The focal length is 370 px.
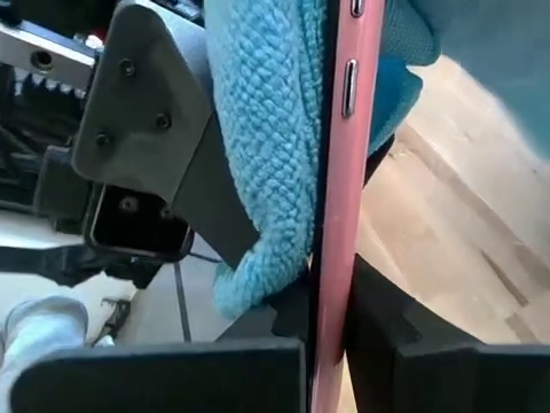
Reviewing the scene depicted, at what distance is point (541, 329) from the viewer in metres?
0.217

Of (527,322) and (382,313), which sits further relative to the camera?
(527,322)

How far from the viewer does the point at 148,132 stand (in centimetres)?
10.6

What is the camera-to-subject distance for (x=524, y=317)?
0.227 metres

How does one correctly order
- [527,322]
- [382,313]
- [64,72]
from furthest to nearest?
[527,322], [64,72], [382,313]

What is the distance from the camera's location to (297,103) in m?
0.082

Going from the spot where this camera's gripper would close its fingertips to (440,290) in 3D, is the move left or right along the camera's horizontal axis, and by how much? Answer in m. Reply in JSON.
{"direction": "right", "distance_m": 0.109}

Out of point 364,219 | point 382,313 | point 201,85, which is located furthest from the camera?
point 364,219

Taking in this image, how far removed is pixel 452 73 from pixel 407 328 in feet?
1.069

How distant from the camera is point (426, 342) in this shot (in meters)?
0.059

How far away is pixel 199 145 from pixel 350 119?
0.042 m

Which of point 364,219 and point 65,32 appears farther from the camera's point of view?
point 364,219

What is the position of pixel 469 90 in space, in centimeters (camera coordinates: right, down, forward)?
(16.5, -9.9, 30.6)

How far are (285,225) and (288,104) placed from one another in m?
0.027

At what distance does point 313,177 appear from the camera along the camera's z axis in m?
0.085

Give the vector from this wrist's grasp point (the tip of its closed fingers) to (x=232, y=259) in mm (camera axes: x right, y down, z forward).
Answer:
(-28, -5, -9)

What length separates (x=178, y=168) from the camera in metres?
0.105

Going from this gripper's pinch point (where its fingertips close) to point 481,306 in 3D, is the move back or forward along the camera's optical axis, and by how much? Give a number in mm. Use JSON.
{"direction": "forward", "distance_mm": 140}

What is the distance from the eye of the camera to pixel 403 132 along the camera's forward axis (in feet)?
1.143

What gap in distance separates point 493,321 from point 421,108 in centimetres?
19.7

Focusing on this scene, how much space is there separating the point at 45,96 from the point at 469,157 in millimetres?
283

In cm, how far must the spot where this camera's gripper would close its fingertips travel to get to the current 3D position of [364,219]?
26.0

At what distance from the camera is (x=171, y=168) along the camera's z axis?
0.106 metres

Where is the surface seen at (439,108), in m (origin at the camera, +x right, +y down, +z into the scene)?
(0.147, -0.088, 0.325)

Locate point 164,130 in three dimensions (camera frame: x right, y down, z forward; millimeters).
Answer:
(-30, -21, 104)

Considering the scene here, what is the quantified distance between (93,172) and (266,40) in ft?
0.214

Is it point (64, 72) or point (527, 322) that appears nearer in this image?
point (64, 72)
